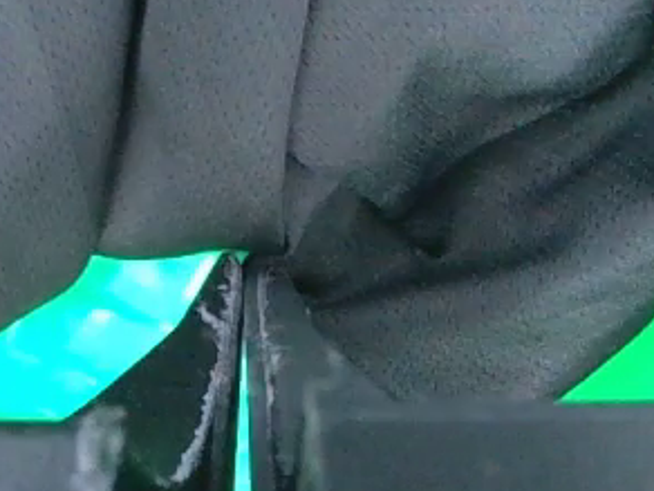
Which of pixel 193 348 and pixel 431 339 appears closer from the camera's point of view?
pixel 193 348

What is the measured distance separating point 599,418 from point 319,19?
3.37 inches

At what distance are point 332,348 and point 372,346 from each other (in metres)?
0.032

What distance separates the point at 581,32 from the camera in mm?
111

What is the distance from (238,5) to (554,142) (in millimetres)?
48

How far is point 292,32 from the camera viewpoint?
0.112 metres

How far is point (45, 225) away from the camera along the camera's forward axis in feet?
0.422

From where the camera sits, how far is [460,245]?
0.432ft

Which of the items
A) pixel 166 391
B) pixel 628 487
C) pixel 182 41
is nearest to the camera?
pixel 628 487

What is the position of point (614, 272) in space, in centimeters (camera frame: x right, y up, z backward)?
(3.9, -0.3, -12.2)

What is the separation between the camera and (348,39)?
0.374ft

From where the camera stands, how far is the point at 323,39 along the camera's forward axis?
114 mm

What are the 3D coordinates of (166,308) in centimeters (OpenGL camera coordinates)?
(-2.9, -1.1, -16.1)

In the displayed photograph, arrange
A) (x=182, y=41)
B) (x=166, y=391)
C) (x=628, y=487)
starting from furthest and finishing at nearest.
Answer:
(x=182, y=41) → (x=166, y=391) → (x=628, y=487)

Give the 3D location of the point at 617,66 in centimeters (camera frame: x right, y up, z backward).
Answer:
(3.8, 2.4, -11.7)

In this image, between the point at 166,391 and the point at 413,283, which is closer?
the point at 166,391

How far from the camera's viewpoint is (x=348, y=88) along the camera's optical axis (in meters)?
0.117

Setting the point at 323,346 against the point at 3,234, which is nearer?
the point at 323,346

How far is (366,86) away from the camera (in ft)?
0.381

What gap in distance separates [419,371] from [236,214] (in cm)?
3.7

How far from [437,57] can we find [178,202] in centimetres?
4.3

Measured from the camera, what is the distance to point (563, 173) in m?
0.125
